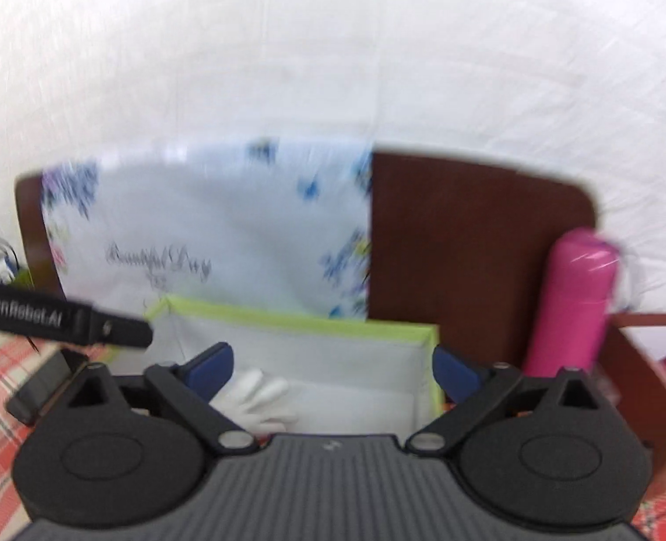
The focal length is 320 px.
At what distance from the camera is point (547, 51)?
193 millimetres

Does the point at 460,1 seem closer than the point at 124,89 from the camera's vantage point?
Yes

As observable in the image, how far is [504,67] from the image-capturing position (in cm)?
21.2

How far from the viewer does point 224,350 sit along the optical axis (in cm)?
12.0

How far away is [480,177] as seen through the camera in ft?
0.776

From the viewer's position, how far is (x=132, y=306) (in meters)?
0.375

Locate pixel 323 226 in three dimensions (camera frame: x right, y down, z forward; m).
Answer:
(-0.008, -0.038, 0.278)

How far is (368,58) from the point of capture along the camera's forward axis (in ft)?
0.775

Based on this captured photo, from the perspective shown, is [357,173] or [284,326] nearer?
[357,173]

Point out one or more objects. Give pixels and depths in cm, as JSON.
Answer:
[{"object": "glove", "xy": [253, 399], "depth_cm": 30.0}, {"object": "box", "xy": [295, 322], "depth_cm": 30.3}]

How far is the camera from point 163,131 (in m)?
0.298

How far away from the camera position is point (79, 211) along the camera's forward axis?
33.6cm

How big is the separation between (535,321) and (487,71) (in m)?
0.223

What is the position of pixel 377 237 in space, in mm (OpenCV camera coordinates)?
(38, -28, 273)

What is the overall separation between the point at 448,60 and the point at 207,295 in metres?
0.329

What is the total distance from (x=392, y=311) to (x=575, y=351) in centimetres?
17.1

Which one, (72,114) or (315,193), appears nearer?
(315,193)

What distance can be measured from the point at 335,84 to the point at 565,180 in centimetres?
21.6
